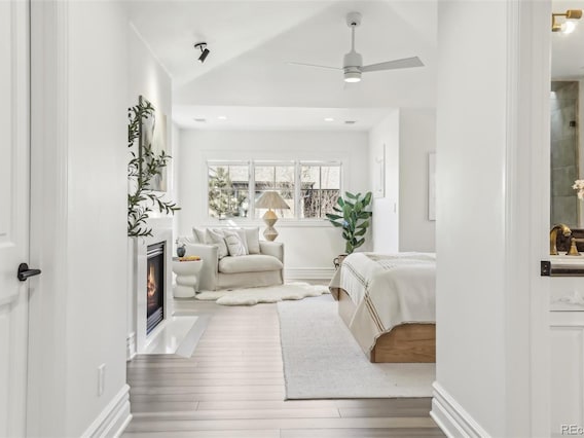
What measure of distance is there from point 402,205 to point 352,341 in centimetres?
286

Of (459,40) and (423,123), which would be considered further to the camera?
(423,123)

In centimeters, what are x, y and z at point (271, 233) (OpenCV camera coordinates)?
(-33, 25, 786)

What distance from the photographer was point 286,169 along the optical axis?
8.42m

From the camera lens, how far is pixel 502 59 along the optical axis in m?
1.83

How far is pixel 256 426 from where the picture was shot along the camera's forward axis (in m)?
2.46

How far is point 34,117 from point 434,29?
402 centimetres

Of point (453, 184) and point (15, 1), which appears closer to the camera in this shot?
point (15, 1)

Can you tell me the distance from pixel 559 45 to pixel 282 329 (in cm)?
320

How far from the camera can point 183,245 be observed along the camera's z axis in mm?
6697

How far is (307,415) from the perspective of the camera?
2.59 meters

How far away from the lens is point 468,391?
84.8 inches

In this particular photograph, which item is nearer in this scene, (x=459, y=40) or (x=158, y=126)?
(x=459, y=40)

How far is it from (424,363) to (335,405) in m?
1.06

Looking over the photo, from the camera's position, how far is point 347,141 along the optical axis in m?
8.35

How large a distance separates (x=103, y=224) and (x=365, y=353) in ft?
7.42

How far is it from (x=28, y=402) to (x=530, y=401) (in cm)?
190

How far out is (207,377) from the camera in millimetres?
3205

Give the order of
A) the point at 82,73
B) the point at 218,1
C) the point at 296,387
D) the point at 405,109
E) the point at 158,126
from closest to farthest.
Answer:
the point at 82,73 < the point at 296,387 < the point at 218,1 < the point at 158,126 < the point at 405,109

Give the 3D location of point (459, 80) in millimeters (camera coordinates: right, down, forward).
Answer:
(823, -681, 2306)

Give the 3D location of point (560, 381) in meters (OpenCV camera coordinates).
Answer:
(1.07, 0.65, 1.86)

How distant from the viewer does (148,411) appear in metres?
2.66

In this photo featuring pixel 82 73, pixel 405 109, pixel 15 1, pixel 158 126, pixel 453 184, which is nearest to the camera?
pixel 15 1
